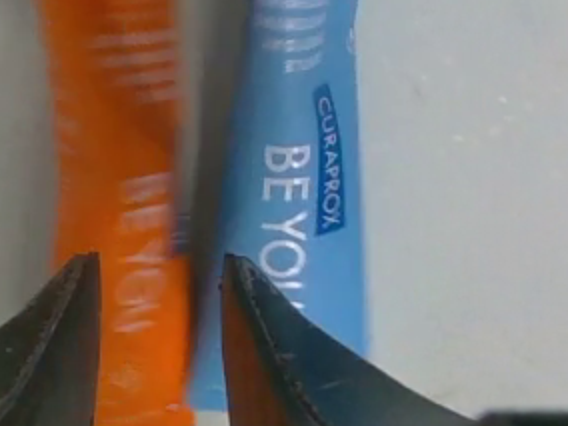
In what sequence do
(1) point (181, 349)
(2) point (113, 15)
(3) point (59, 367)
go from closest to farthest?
(3) point (59, 367) < (2) point (113, 15) < (1) point (181, 349)

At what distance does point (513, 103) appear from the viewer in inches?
7.87

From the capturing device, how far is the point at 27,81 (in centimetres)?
19.5

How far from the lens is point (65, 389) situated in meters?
0.100

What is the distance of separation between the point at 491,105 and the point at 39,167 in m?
0.115

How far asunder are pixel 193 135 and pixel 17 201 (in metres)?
0.051

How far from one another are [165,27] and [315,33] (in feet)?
0.101

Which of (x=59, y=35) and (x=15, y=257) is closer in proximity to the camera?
(x=59, y=35)

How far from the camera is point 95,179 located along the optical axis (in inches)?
6.44

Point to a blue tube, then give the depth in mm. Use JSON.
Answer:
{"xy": [305, 41], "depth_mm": 162}

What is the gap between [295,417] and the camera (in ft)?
0.259

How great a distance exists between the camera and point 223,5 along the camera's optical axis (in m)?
0.189

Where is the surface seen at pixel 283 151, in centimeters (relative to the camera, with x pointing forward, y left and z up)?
(16.9, 0.0, 1.4)

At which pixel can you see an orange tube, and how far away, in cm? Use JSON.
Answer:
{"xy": [109, 81], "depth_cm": 15.8}

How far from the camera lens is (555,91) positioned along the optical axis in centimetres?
19.9

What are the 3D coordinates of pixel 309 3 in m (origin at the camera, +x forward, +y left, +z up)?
(0.159, -0.005, 0.043)

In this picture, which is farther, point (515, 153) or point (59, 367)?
point (515, 153)

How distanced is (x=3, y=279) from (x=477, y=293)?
0.126 m

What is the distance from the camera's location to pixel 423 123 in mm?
201
